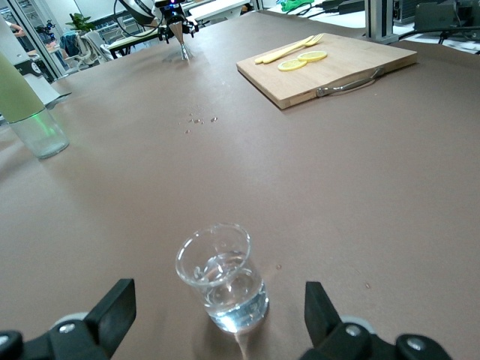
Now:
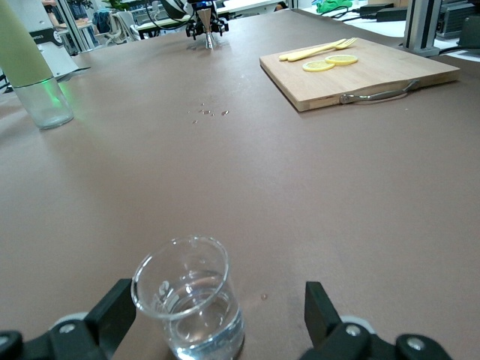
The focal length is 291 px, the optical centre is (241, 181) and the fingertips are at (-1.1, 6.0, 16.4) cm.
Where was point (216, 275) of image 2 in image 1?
[241, 254]
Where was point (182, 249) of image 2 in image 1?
[208, 236]
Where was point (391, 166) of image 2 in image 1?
[369, 146]
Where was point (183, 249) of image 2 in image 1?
[208, 236]
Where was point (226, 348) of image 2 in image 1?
[256, 310]
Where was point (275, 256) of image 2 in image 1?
[282, 234]
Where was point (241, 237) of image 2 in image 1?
[250, 223]
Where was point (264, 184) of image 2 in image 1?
[262, 177]
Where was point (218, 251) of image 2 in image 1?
[240, 233]
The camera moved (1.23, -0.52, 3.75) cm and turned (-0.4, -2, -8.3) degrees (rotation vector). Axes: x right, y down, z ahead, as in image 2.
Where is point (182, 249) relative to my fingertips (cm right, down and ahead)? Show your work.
In image 1: (208, 236)
Lens distortion: small
With the camera's turn undone = (208, 236) rotated by (0.4, 2, 8.3) degrees = (211, 229)
Disparity in x = 211 - 182 = 29 px
Pixels from centre = 211 - 241 = -30 px
Depth = (focal length · move right - pixels from centre · move ahead) / disparity = (291 · 1.23 - (-30) · 3.75) / 29 = (357.93 - (-112.5)) / 29 = 470.43 / 29 = 16.2 cm
Right of the camera = (x - centre x) · depth / focal length = (182 - 241) · 16.2 / 291 = -3.3 cm
Down from the camera = (y - centre y) · depth / focal length = (249 - 181) · 16.2 / 291 = 3.8 cm
From the fingertips = (right, down, depth) - fingertips = (-3.3, 3.8, 16.2) - (-1.1, 6.0, 16.4) = (-2.2, -2.2, -0.2) cm
Would the fingertips close on that exact spot? no
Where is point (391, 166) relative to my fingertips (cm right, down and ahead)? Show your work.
In image 1: (369, 146)
Lens distortion: small
With the camera's turn undone = (369, 146) rotated by (0.4, 2, 8.3) degrees = (385, 163)
Disparity in x = 385 - 391 = -6 px, too small to triangulate
Depth ≈ 27.3 cm
Right of the camera = (x - centre x) · depth / focal length = (391 - 241) · 27.3 / 291 = 14.1 cm
Down from the camera = (y - centre y) · depth / focal length = (166 - 181) · 27.3 / 291 = -1.4 cm
From the fingertips = (right, down, depth) - fingertips = (14.1, -1.4, 27.3) - (-1.1, 6.0, 16.4) = (15.2, -7.4, 10.9) cm
Would the fingertips close on that exact spot? no
